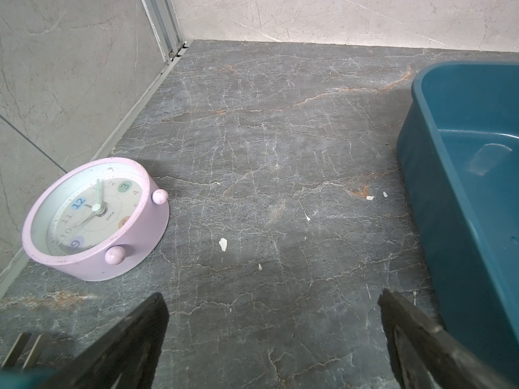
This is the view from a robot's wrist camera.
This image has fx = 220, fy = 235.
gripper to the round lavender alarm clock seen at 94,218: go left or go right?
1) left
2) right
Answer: 1
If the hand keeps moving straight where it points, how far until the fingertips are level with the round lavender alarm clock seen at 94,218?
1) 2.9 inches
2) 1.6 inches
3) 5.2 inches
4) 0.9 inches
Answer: 1
